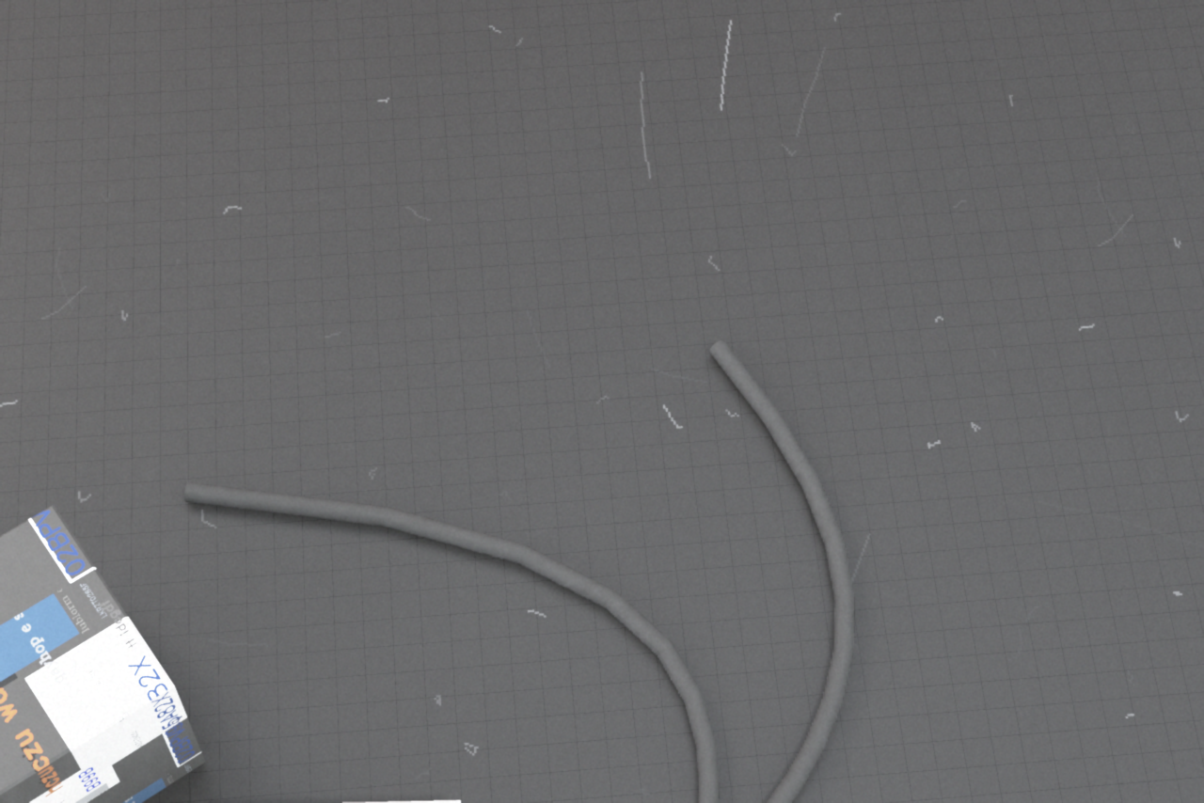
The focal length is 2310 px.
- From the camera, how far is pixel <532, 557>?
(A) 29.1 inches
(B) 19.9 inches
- A
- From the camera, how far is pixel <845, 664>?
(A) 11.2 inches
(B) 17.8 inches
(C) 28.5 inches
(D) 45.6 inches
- C
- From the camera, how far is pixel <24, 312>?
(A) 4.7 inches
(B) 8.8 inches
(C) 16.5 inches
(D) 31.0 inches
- D
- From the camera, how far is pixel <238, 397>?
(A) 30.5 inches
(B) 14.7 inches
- A
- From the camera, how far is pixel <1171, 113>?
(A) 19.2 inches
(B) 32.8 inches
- B
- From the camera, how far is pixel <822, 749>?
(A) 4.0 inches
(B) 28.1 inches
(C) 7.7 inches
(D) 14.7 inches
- B
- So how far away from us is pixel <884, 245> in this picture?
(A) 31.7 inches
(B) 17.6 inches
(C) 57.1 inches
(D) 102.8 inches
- A
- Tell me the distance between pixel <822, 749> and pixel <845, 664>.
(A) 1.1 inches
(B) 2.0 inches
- A
